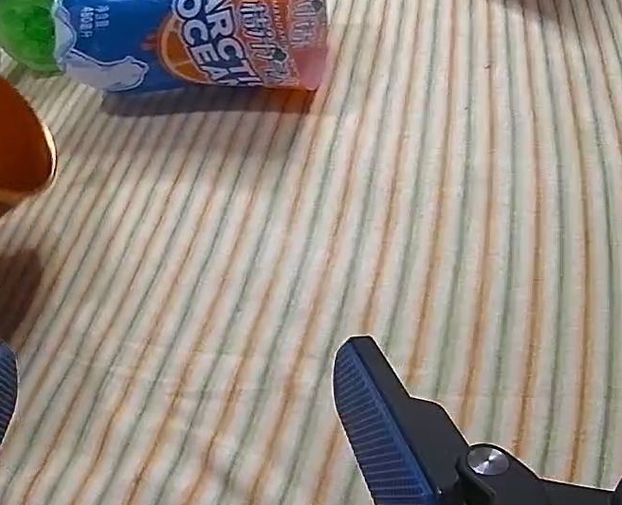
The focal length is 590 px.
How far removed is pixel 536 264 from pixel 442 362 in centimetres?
4.6

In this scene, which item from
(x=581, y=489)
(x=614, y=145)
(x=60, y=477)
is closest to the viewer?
(x=581, y=489)

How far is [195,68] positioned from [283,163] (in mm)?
55

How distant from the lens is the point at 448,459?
3.34 inches

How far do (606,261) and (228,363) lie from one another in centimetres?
12.9

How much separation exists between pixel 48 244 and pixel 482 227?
0.173 metres

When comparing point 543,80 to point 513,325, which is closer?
point 513,325

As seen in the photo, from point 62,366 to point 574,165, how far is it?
20.1 centimetres

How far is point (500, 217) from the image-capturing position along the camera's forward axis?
0.196 m

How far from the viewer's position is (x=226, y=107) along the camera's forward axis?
10.12 inches

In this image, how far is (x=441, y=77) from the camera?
0.240 m

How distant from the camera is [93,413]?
18.2 centimetres

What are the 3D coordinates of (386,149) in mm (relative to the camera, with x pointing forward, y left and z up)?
(224, -30, 39)

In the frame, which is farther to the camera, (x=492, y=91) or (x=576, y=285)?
(x=492, y=91)

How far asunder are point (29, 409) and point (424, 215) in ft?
0.510

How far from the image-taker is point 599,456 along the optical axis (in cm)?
14.6

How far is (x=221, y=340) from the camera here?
0.192 m

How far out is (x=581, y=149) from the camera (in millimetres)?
204

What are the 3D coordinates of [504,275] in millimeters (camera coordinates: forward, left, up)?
(184, -64, -8)

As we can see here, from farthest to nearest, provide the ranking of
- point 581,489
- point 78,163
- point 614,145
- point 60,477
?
1. point 78,163
2. point 614,145
3. point 60,477
4. point 581,489

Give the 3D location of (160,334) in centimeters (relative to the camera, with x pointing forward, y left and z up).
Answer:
(19.6, 5.1, -2.9)

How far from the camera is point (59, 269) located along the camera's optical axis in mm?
222
